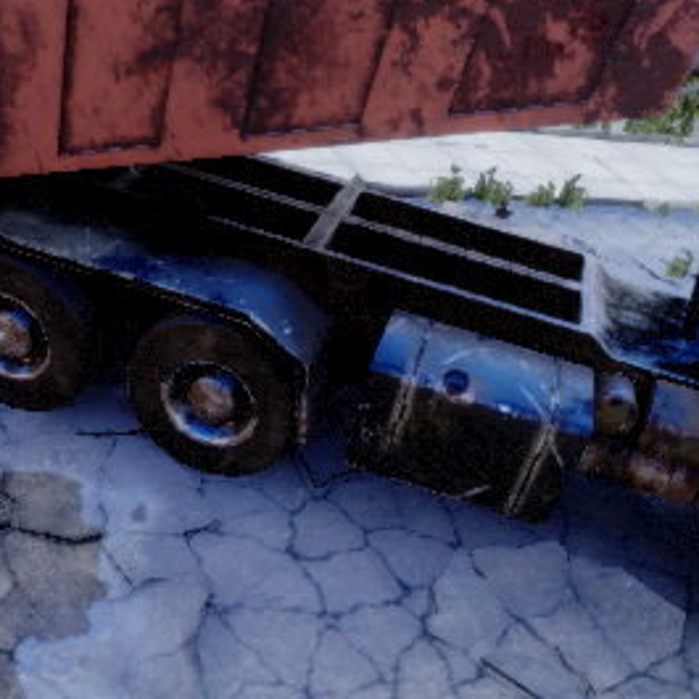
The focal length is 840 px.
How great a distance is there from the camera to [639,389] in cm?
584

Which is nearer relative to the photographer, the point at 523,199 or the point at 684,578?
the point at 684,578

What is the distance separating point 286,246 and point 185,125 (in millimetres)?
1318

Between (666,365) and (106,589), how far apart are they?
13.0 feet

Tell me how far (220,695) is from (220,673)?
15cm

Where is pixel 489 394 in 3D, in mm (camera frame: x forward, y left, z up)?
(5201, -826, -307)

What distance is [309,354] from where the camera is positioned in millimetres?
5638

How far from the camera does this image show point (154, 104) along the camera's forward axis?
16.0ft

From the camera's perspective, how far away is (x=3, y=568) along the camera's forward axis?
505 centimetres

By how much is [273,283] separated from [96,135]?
1.48 meters

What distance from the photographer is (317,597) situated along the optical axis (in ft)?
17.9

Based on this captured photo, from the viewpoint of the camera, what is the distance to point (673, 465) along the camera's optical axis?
18.8ft

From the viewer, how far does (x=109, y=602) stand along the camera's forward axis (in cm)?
485

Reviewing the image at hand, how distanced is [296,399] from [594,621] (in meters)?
2.62

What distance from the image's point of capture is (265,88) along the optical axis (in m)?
4.69

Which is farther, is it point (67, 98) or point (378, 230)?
point (378, 230)

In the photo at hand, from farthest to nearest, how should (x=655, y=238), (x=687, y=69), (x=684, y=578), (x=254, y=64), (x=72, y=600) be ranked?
(x=655, y=238)
(x=684, y=578)
(x=72, y=600)
(x=254, y=64)
(x=687, y=69)

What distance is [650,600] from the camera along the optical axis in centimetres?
607

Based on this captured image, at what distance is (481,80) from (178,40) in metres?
1.57

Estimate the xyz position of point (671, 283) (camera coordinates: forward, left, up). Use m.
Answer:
(11.56, -4.10, 0.74)

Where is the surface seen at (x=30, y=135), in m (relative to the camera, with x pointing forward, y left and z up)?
(5.08, 1.89, 1.21)

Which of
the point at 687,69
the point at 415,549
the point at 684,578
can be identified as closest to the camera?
the point at 687,69

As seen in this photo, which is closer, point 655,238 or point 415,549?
point 415,549
